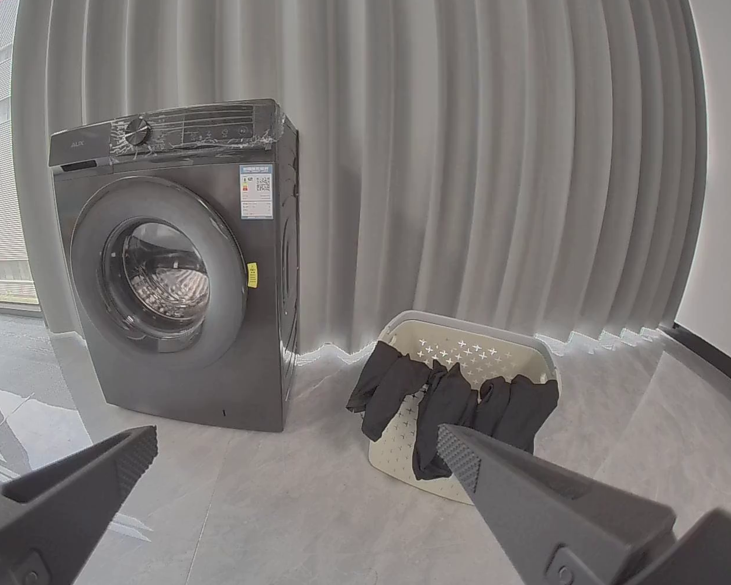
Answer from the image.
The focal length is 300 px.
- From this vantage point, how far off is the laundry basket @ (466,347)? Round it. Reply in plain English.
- The laundry basket @ (466,347) is at a depth of 79 cm.
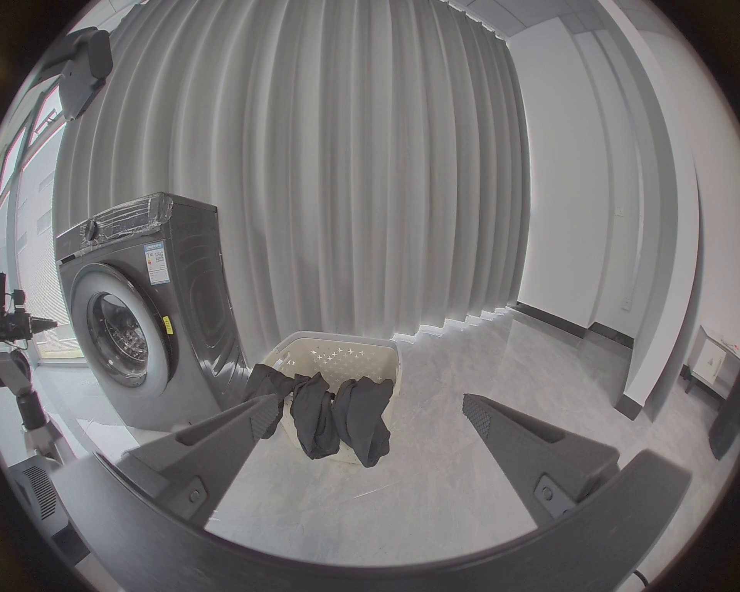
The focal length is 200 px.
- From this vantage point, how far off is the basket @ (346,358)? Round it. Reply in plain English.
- The basket @ (346,358) is at a depth of 68 cm.
